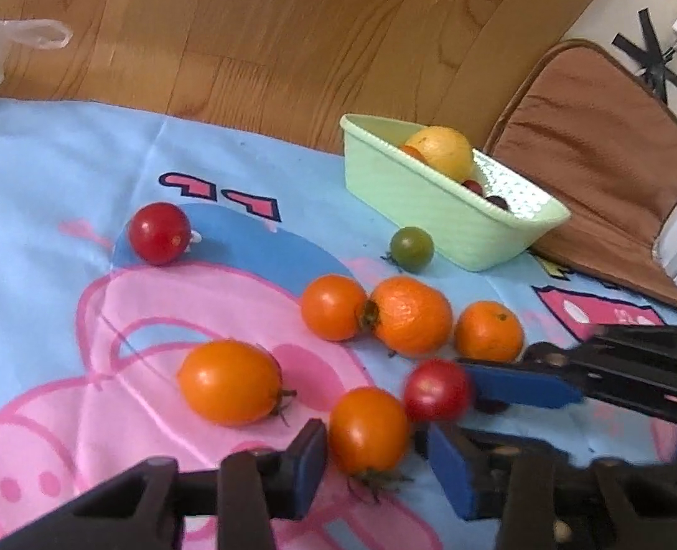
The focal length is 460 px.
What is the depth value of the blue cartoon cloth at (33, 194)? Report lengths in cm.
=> 21.6 cm, roughly.
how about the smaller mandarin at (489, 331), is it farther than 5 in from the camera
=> Yes
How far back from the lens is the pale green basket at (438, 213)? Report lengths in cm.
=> 30.6 cm from the camera.
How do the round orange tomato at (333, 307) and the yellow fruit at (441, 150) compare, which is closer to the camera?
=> The round orange tomato is in front.
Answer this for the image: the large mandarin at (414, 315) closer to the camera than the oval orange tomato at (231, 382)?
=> No
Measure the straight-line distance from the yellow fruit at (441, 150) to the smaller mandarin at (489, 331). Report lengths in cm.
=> That's roughly 21.5 cm.
